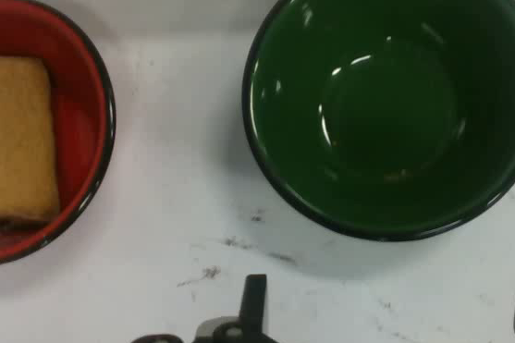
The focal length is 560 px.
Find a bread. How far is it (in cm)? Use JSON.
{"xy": [22, 136], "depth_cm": 34.9}
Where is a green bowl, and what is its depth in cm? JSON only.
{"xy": [397, 99], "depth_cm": 34.8}
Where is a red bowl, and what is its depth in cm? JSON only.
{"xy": [85, 136], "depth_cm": 36.6}
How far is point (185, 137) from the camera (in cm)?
37.4
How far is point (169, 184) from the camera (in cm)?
37.3
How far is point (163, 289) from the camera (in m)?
0.368
